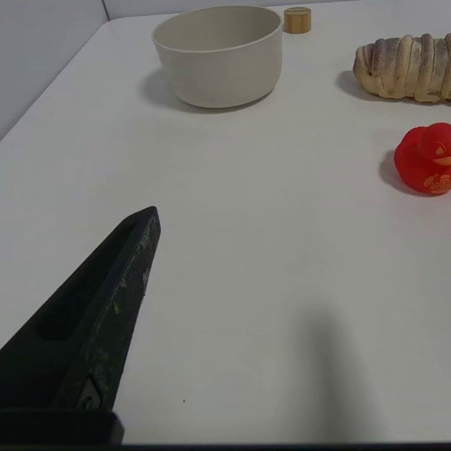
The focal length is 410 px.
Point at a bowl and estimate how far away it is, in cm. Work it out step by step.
Location: (234, 74)
Edge pixels: (160, 60), (281, 53)
Apparent span = sqrt((281 - 160)^2 + (60 - 53)^2) = 121 px
Real span: about 10.0 cm
Depth = focal length * real span / apparent span = 410 * 10.0 / 121 = 33.9 cm
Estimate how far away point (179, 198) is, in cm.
27.8
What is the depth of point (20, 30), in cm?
38.4
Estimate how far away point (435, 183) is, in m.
0.245
